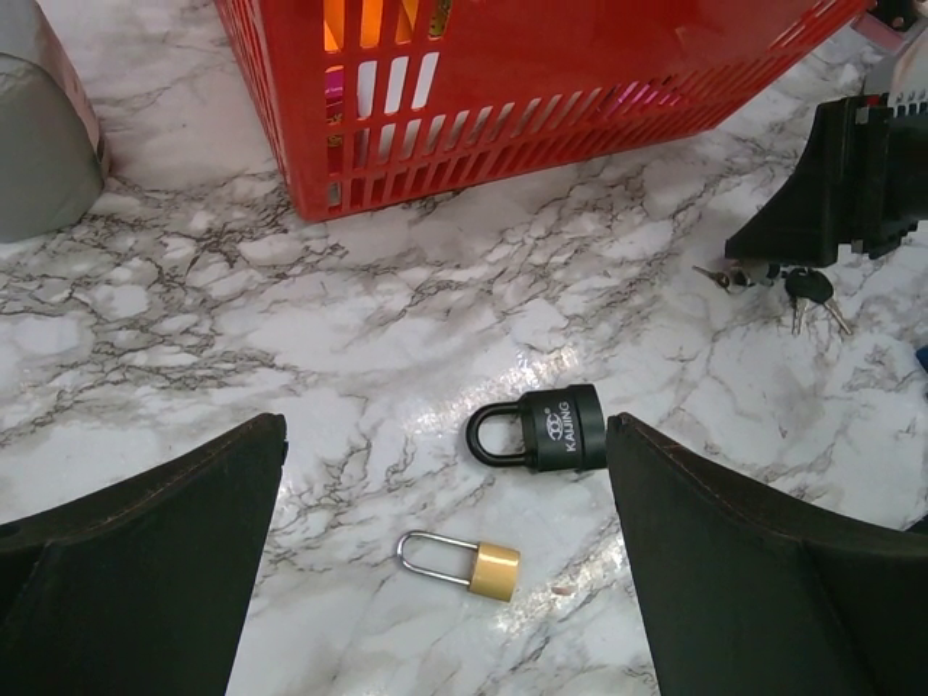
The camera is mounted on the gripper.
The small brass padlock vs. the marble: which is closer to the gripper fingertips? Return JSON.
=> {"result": "small brass padlock"}
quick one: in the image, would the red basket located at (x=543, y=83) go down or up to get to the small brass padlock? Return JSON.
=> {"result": "down"}
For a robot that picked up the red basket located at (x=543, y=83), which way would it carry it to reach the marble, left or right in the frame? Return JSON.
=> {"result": "left"}
